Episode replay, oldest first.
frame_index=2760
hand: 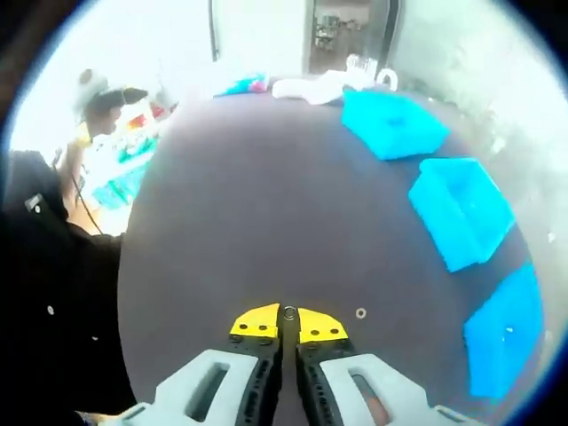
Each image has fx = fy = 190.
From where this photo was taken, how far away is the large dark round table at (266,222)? 17.3 centimeters.
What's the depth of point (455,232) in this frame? 13.1 centimeters.
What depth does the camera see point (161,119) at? 103.4 centimeters.
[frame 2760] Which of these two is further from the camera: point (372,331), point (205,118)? Point (205,118).
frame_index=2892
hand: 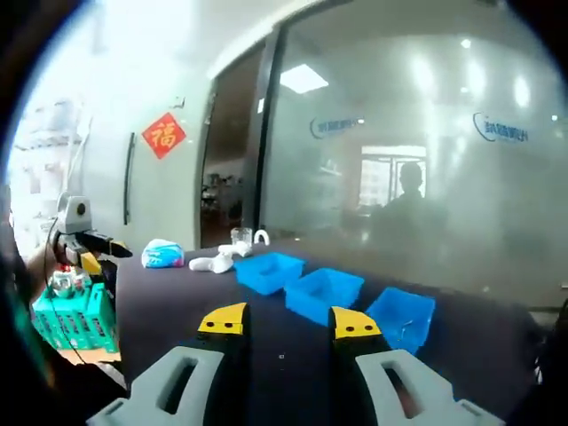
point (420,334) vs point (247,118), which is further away Point (247,118).
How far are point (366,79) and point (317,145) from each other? 34.7 centimeters.
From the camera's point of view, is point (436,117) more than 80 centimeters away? No.
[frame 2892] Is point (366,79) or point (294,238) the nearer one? Point (366,79).
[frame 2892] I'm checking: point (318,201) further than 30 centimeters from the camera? Yes.
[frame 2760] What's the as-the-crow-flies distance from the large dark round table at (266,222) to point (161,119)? 153.3 centimeters.
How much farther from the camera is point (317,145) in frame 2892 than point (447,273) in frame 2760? 57.6 centimeters.
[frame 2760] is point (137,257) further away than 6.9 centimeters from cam Yes.
